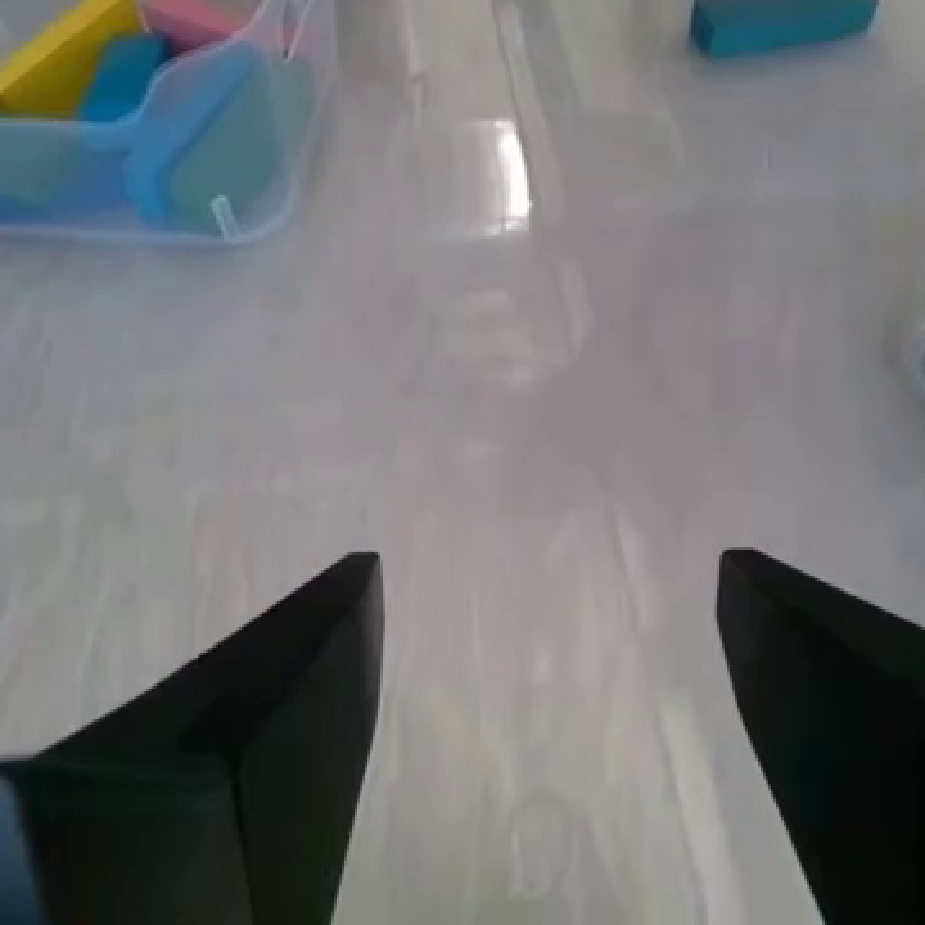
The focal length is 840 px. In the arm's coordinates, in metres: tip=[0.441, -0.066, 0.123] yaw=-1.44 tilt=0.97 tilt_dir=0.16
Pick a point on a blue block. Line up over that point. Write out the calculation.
Blue block: pixel (736, 37)
Going straight down, the gripper lands at: (528, 818)
Gap right in the picture: about 0.100 m
Gap up in the picture: about 0.307 m
Picture right, in the arm's axes = (cos(yaw), sin(yaw)) = (cos(-1.44), sin(-1.44)) = (0.130, -0.991)
Picture up, in the arm's axes = (-sin(yaw), cos(yaw)) = (0.991, 0.130)
Move = gap right * picture right + gap up * picture up = 0.100 * (0.130, -0.991) + 0.307 * (0.991, 0.130) = (0.317, -0.059) m
Goal = tip + move = (0.441, -0.066) + (0.317, -0.059) = (0.758, -0.125) m
Distance to move = sqrt(0.317^2 + (-0.059)^2) = 0.322 m
Lined up before the move (within 0.02 m)? 0.322 >= 0.02, so no
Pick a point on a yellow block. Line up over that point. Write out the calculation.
Yellow block: pixel (34, 86)
Going straight down, the gripper lands at: (528, 818)
Gap right in the picture: about -0.180 m
Gap up in the picture: about 0.254 m
Picture right, in the arm's axes = (cos(yaw), sin(yaw)) = (cos(-1.44), sin(-1.44)) = (0.130, -0.991)
Picture up, in the arm's axes = (-sin(yaw), cos(yaw)) = (0.991, 0.130)
Move = gap right * picture right + gap up * picture up = -0.180 * (0.130, -0.991) + 0.254 * (0.991, 0.130) = (0.228, 0.211) m
Goal = tip + move = (0.441, -0.066) + (0.228, 0.211) = (0.669, 0.145) m
Distance to move = sqrt(0.228^2 + 0.211^2) = 0.311 m
Lined up before the move (within 0.02 m)? 0.311 >= 0.02, so no
